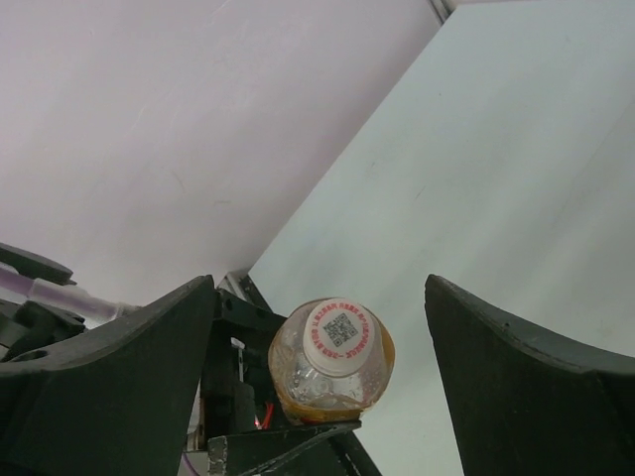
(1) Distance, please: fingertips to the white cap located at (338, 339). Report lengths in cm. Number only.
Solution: 3.0
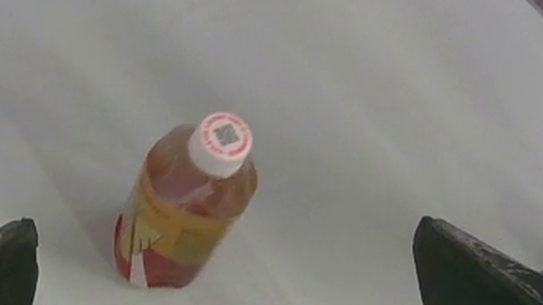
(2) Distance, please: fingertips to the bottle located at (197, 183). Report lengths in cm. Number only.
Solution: 20.4
